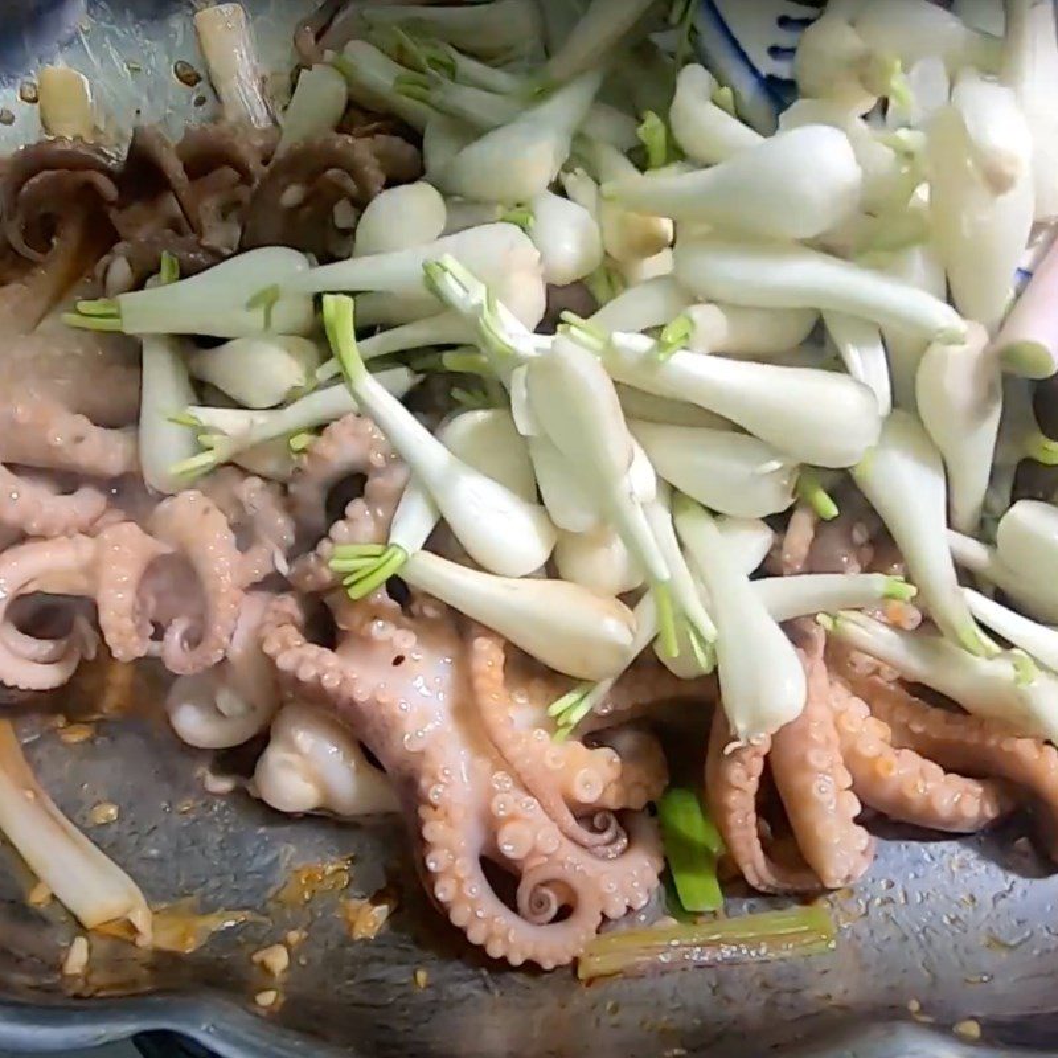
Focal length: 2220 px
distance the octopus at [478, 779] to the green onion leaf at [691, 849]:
52mm
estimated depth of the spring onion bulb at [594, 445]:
444mm
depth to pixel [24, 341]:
493mm
